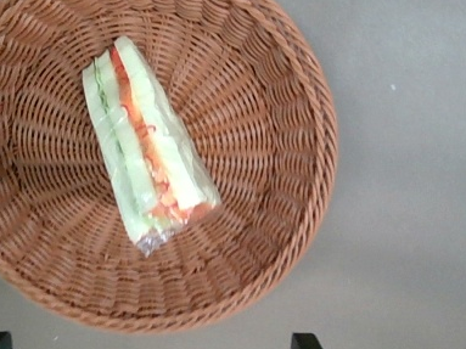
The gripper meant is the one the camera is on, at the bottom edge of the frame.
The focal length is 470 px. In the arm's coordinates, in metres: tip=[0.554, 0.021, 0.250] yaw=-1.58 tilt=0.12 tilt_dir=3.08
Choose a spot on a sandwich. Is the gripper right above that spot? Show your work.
Sandwich: pixel (149, 162)
Spot straight below the gripper: (170, 218)
Error right in the image: about -0.013 m
Error up in the image: about 0.030 m
Image right, in the arm's axes = (cos(yaw), sin(yaw)) = (cos(-1.58), sin(-1.58)) = (-0.009, -1.000)
Image up, in the arm's axes = (-sin(yaw), cos(yaw)) = (1.000, -0.009)
Move = error right * image right + error up * image up = -0.013 * (-0.009, -1.000) + 0.030 * (1.000, -0.009) = (0.030, 0.013) m
New position = tip + move = (0.554, 0.021) + (0.030, 0.013) = (0.584, 0.034) m
Length of the move = sqrt(0.030^2 + 0.013^2) = 0.033 m
Lined up (within 0.02 m)? 0.033 >= 0.02, so no
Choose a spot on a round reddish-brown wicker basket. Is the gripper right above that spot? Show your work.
Round reddish-brown wicker basket: pixel (31, 74)
Spot straight below the gripper: (170, 218)
Error right in the image: about -0.113 m
Error up in the image: about 0.079 m
Image right, in the arm's axes = (cos(yaw), sin(yaw)) = (cos(-1.58), sin(-1.58)) = (-0.009, -1.000)
Image up, in the arm's axes = (-sin(yaw), cos(yaw)) = (1.000, -0.009)
Move = error right * image right + error up * image up = -0.113 * (-0.009, -1.000) + 0.079 * (1.000, -0.009) = (0.080, 0.112) m
New position = tip + move = (0.554, 0.021) + (0.080, 0.112) = (0.634, 0.133) m
Length of the move = sqrt(0.080^2 + 0.112^2) = 0.138 m
Lined up (within 0.02 m)? 0.138 >= 0.02, so no
